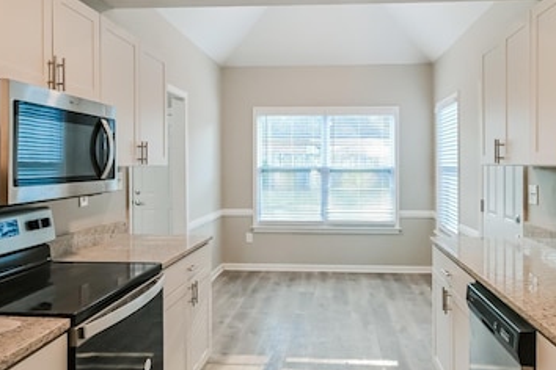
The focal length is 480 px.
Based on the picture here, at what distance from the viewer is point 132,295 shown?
6.25ft

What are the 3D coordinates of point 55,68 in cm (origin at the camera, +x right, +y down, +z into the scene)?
(-94, -50, 206)

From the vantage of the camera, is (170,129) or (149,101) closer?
(149,101)

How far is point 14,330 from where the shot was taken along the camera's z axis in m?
1.39

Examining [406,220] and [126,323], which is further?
[406,220]

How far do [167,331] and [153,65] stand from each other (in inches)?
67.0

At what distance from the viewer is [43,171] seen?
180cm

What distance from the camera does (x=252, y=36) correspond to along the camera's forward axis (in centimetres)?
586

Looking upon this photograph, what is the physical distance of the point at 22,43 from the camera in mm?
1852

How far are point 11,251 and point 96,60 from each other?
100 centimetres

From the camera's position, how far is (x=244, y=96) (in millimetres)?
6257

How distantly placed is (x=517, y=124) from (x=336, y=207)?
3.83 m

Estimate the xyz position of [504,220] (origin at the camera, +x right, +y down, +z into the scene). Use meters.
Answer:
(1.68, 0.26, 3.50)

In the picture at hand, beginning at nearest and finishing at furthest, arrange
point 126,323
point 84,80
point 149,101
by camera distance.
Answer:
point 126,323 → point 84,80 → point 149,101

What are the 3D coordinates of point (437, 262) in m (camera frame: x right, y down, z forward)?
(0.97, 0.47, 2.87)

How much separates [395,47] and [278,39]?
1431mm

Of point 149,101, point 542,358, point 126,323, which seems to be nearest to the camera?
point 542,358

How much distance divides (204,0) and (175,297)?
1.84m

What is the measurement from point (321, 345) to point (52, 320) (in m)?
2.52

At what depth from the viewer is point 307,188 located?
6.25m

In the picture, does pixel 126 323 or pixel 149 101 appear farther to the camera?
pixel 149 101

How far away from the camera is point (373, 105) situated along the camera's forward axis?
239 inches

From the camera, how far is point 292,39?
19.1 feet
